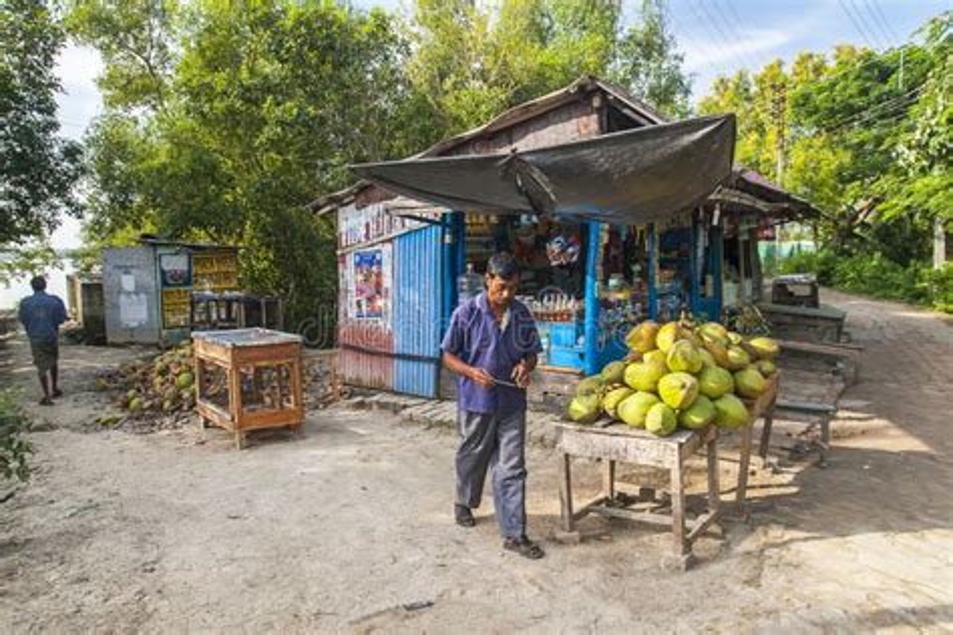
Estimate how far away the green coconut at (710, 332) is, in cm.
444.5
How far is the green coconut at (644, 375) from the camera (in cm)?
395.3
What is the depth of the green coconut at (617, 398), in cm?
403.9
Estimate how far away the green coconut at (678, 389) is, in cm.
381.0
